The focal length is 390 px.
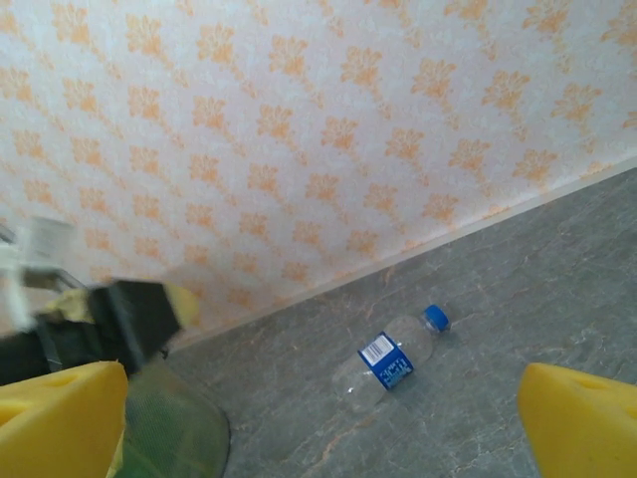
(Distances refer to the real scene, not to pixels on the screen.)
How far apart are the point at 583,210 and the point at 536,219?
0.06 m

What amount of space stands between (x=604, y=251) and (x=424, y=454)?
303mm

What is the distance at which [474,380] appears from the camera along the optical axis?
1.382ft

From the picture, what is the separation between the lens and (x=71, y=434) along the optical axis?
7.4cm

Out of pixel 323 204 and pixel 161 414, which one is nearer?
pixel 161 414

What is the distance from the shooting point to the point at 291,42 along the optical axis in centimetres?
48.7

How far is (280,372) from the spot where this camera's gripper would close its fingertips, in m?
0.55

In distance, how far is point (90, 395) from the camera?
0.08 m

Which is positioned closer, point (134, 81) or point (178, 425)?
point (178, 425)

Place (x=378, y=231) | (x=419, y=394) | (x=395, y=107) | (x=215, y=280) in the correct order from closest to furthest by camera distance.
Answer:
1. (x=419, y=394)
2. (x=395, y=107)
3. (x=378, y=231)
4. (x=215, y=280)

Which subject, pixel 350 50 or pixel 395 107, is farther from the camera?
pixel 395 107

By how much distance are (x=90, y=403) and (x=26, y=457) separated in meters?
0.02

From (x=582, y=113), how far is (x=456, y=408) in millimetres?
409

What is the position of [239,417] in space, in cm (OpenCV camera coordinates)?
(-12.6, 27.7, 58.9)

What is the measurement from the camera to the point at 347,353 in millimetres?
558

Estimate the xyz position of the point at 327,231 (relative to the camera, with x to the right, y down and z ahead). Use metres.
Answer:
(0.009, -0.007, 0.664)

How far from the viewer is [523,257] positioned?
0.50 meters

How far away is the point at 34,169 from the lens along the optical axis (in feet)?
2.10

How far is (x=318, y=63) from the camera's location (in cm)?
49.9

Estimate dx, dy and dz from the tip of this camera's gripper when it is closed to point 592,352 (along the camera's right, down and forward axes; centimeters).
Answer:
(26.2, 7.7, 28.0)

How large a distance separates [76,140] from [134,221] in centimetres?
16.0

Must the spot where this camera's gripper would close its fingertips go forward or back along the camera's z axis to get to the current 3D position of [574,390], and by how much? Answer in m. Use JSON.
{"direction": "back", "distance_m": 0.018}

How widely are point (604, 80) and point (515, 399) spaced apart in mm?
402

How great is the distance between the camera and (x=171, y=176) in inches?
24.71

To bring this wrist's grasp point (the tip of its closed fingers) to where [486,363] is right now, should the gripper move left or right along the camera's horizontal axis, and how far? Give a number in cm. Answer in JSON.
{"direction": "right", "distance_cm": 18.1}

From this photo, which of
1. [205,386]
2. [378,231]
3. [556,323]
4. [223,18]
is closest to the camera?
[556,323]

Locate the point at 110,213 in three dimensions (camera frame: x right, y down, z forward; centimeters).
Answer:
(-37.5, -3.9, 68.5)
